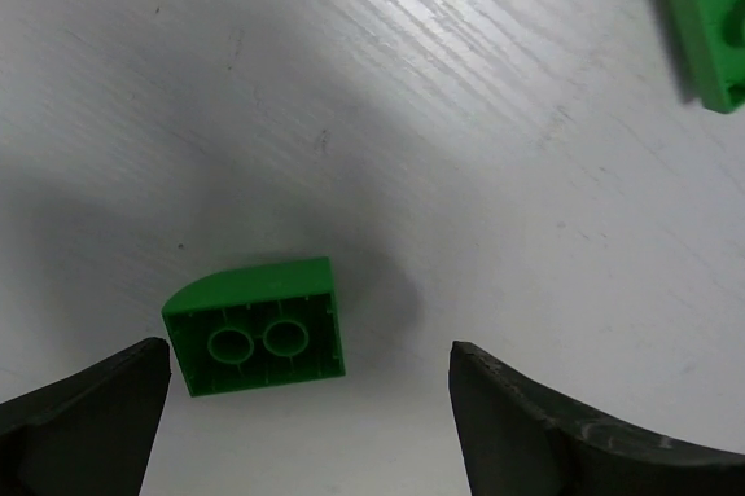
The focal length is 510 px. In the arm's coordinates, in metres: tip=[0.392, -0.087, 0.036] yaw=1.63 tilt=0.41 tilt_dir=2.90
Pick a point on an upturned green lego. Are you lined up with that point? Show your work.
Upturned green lego: at (259, 342)
Where the gripper would land: (305, 347)
Gap right in the image ~ -0.013 m
Gap up in the image ~ -0.001 m
Image right, in the arm's axes = (cos(yaw), sin(yaw)) = (cos(1.63), sin(1.63)) = (-0.059, 0.998)
Image up, in the arm's axes = (-sin(yaw), cos(yaw)) = (-0.998, -0.059)
Move = gap right * image right + gap up * image up = -0.013 * (-0.059, 0.998) + (-0.001) * (-0.998, -0.059) = (0.002, -0.013) m
Goal = tip + move = (0.392, -0.087) + (0.002, -0.013) = (0.394, -0.100) m
Distance to move = sqrt(0.002**2 + (-0.013)**2) = 0.013 m
Lined up (within 0.02 m)? 0.013 < 0.02, so yes
